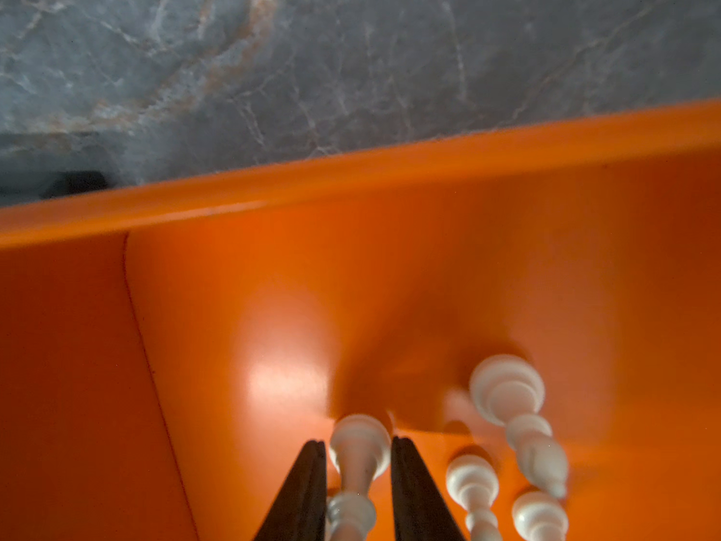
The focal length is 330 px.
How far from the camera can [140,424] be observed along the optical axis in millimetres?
104

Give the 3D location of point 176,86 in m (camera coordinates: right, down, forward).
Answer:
(-0.052, -0.049, 0.090)

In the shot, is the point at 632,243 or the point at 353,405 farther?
the point at 353,405

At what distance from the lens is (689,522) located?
102mm

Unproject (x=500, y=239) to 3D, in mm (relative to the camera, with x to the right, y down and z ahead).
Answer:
(37, -8, 87)

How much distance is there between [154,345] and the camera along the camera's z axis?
106 millimetres

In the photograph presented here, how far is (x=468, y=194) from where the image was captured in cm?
8.5

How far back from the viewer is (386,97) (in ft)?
0.281

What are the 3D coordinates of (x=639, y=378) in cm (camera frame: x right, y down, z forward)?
(7.9, 2.9, 9.3)

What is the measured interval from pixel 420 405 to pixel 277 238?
2.57 inches

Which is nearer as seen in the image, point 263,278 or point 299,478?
point 299,478

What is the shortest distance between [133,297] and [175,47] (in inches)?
2.78

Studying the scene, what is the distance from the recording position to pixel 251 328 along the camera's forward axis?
10.2 cm

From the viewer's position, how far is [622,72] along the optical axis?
0.259 feet

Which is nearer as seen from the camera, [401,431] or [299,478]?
[299,478]

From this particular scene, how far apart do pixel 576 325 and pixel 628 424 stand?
34 millimetres

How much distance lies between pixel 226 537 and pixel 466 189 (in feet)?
0.478

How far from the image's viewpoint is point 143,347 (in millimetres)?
107

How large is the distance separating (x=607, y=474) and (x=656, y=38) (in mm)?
113

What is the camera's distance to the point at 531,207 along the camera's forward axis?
85 mm

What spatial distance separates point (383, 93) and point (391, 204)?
0.027m
